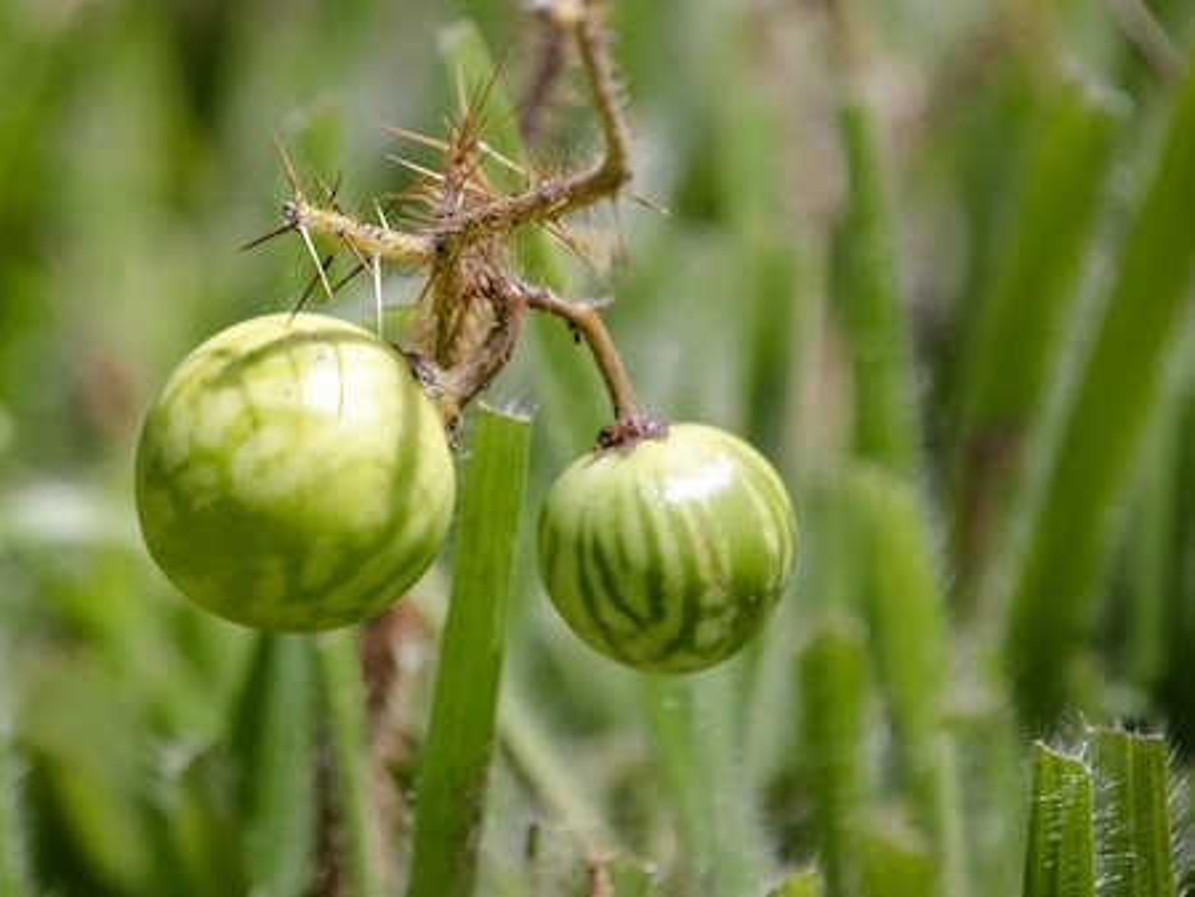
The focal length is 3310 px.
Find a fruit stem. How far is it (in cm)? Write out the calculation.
Pixel: (605, 363)
Edges: (522, 280), (645, 437)
Size in pixels = sqrt((645 - 522)^2 + (437 - 280)^2) = 199 px
Real size: about 1.6 cm
Depth = focal length * real size / size in pixels = 3310 * 1.6 / 199 = 26.6 cm
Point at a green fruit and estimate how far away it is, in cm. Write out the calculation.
Pixel: (294, 475)
Edges: (171, 376), (419, 576)
Size in pixels = sqrt((419 - 171)^2 + (576 - 376)^2) = 319 px
Real size: about 2.4 cm
Depth = focal length * real size / size in pixels = 3310 * 2.4 / 319 = 24.9 cm
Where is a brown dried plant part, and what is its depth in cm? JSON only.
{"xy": [491, 214], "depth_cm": 26.5}
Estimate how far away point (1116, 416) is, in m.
0.348
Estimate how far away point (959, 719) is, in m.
0.330
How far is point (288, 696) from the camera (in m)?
0.328
